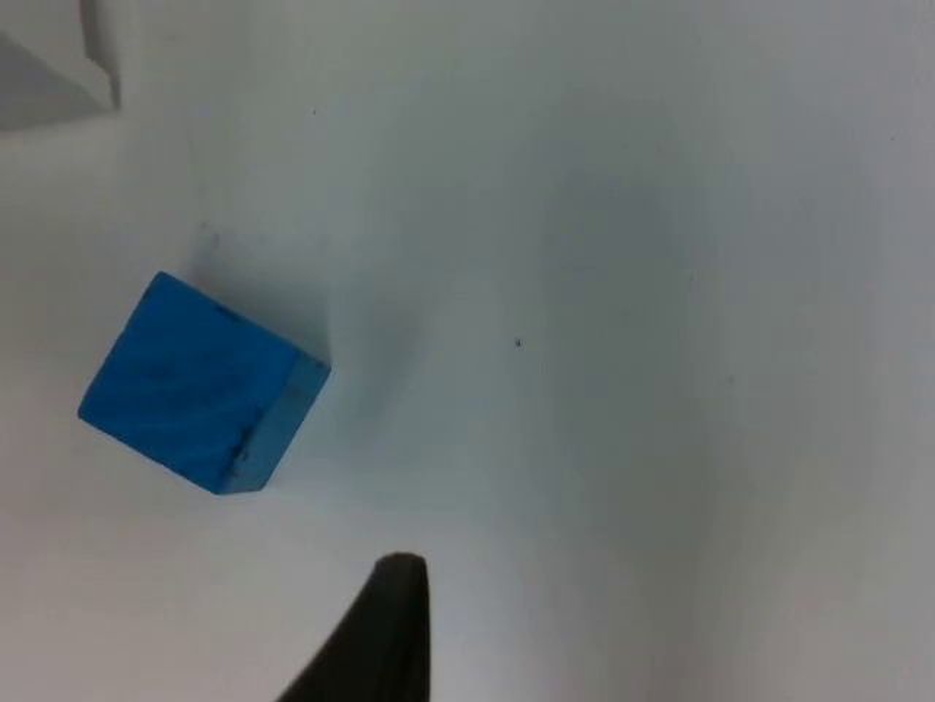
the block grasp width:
6.5 cm
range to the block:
26.1 cm
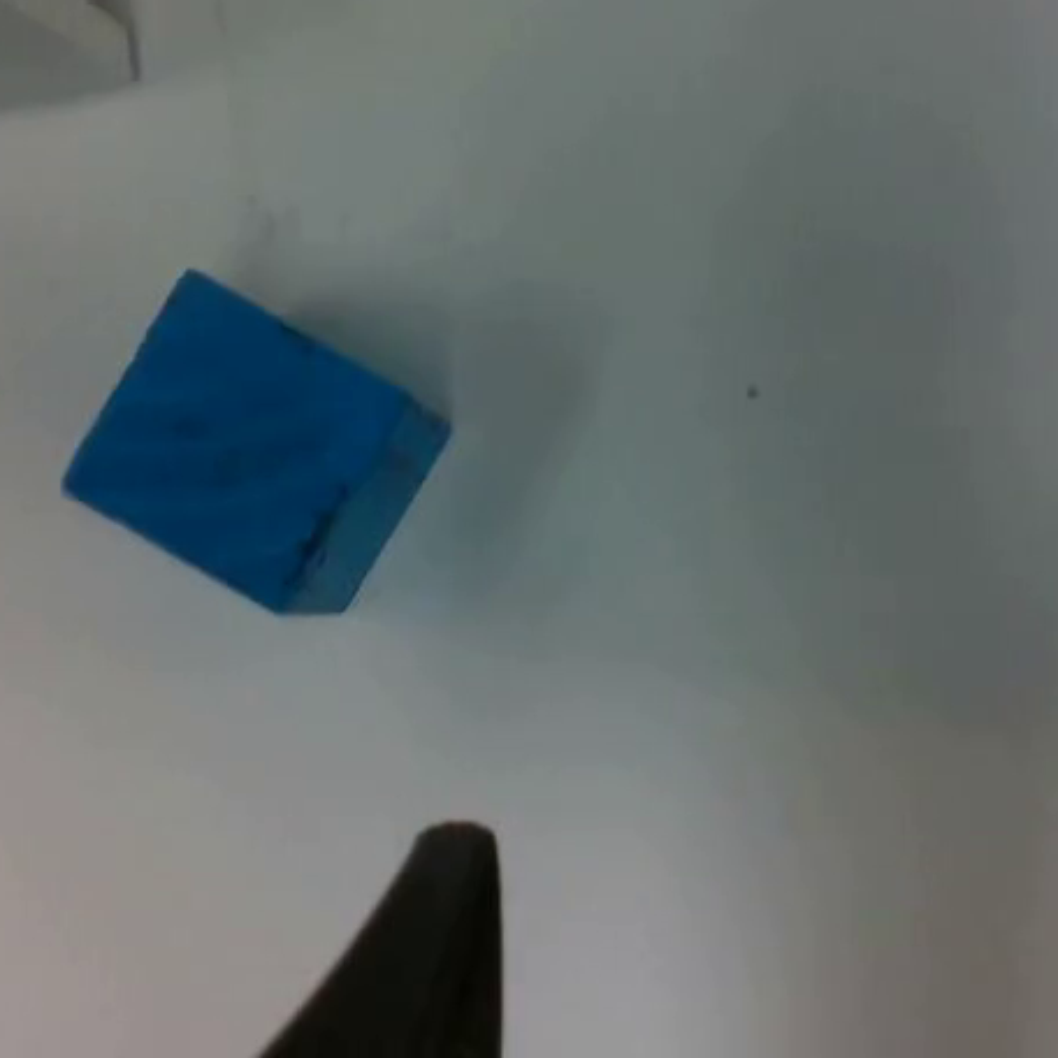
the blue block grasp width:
6.4 cm
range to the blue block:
26.1 cm
